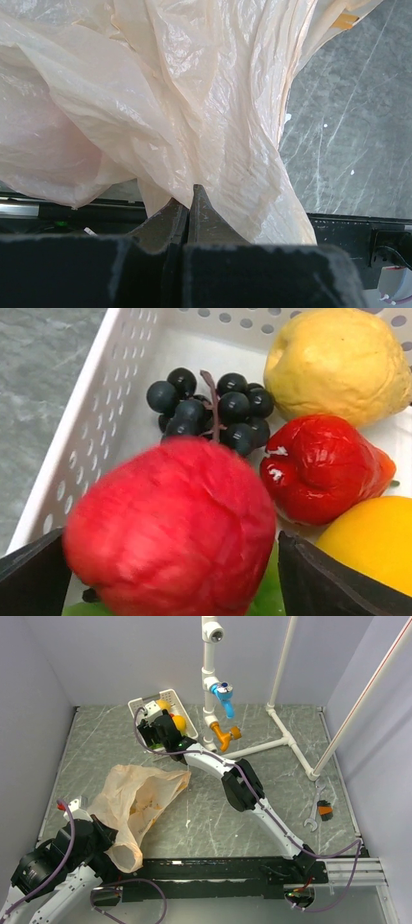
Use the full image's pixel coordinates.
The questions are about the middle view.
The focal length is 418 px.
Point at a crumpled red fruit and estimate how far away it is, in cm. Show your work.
Pixel: (327, 469)
Edges: (298, 419), (348, 508)
Apparent size = √((348 - 298)² + (508 - 419)²) = 102 px
True size ≈ 5.3 cm
Distance from the camera = focal length × true size / apparent size = 418 × 5.3 / 102 = 21.7 cm
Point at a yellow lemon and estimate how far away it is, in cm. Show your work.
Pixel: (336, 359)
Edges: (267, 356), (411, 374)
Apparent size = √((411 - 267)² + (374 - 356)²) = 145 px
True size ≈ 8.1 cm
Distance from the camera = focal length × true size / apparent size = 418 × 8.1 / 145 = 23.4 cm
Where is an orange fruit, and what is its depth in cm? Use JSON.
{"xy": [398, 546], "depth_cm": 19.1}
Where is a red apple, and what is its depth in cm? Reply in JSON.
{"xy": [173, 536], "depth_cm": 11.6}
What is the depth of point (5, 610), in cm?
9.7
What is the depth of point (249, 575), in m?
0.128
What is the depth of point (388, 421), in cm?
28.2
